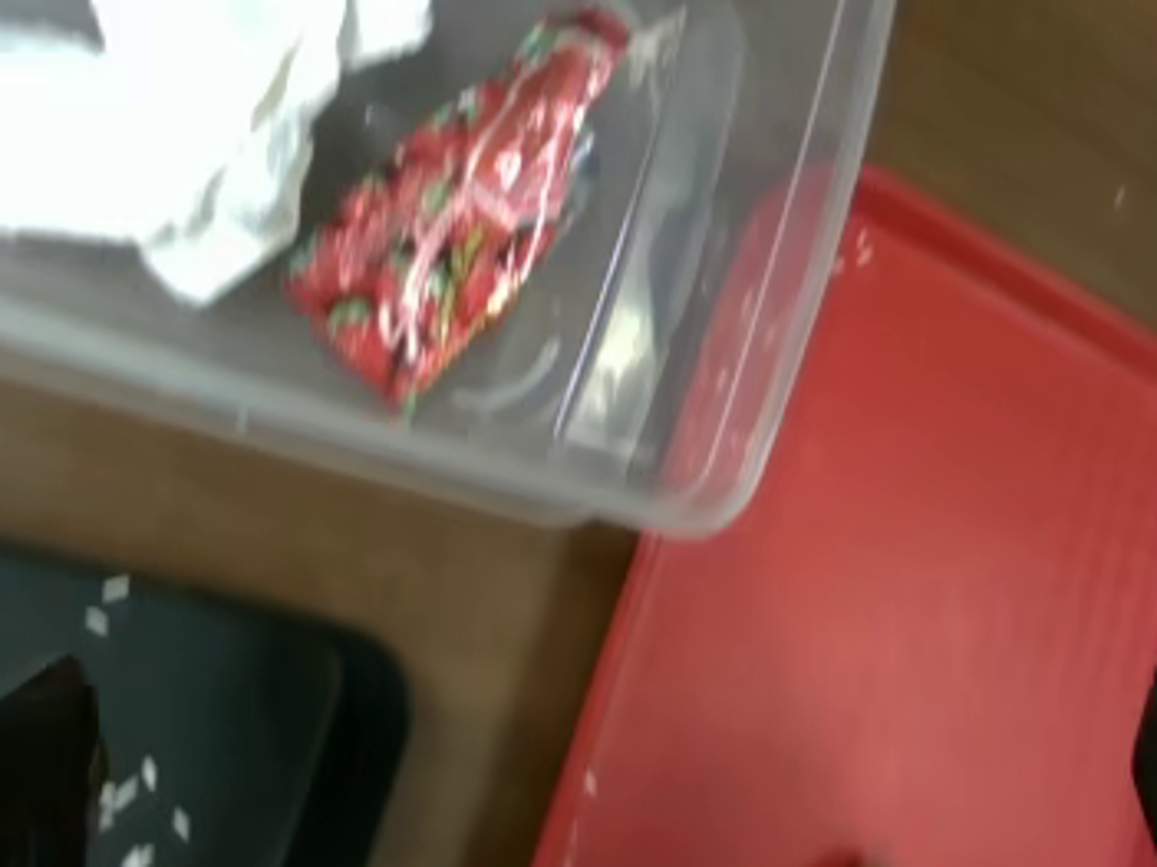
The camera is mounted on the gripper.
<question>how wide is the wrapper, more than 10 cm? Yes or no?</question>
<answer>no</answer>
<question>Quick one: the wrapper or the red tray, which is farther out from the camera?</question>
<answer>red tray</answer>
<question>depth of the tissue
(in cm) Digits only.</question>
<answer>25.0</answer>
